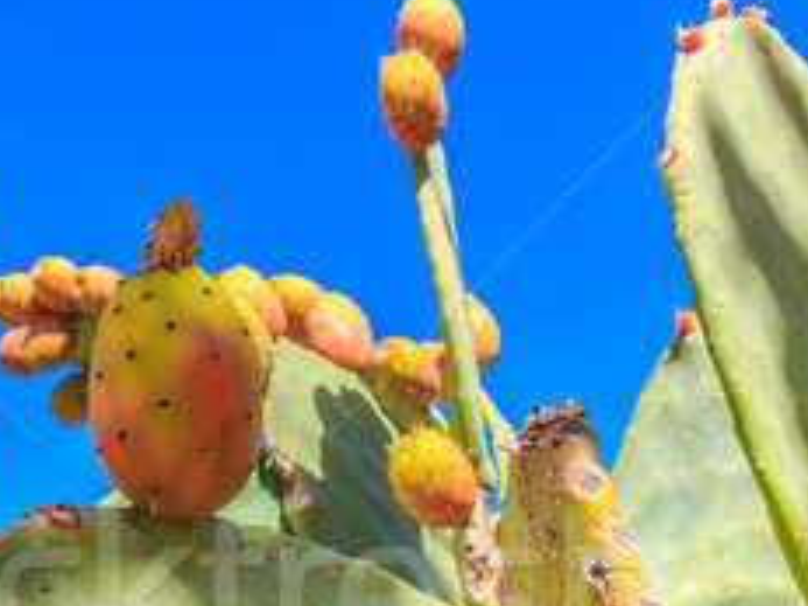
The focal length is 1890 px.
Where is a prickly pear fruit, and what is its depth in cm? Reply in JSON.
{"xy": [176, 380], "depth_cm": 61.7}
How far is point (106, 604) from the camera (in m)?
0.627
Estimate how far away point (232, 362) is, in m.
0.623
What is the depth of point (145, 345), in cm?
61.4
